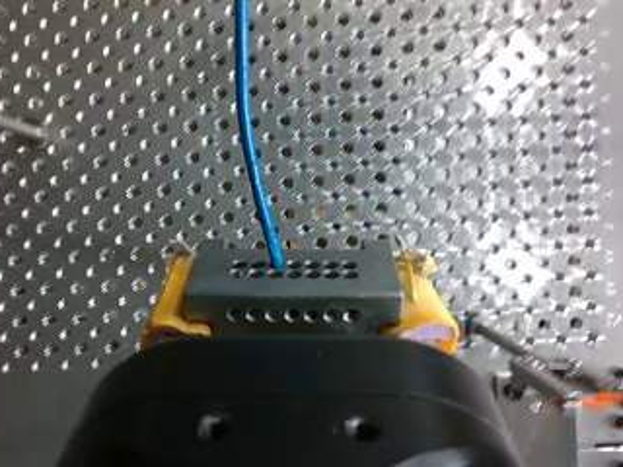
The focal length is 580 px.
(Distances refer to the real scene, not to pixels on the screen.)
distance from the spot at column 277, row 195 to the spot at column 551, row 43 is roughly 20.8 centimetres
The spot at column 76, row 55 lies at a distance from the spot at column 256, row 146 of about 13.9 centimetres.
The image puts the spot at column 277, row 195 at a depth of 40.0 centimetres.
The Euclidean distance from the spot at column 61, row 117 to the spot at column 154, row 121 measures 6.4 centimetres.
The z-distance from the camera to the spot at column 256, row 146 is 40.0 centimetres.
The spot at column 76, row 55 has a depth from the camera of 40.5 centimetres.
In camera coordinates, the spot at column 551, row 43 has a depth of 39.9 centimetres.
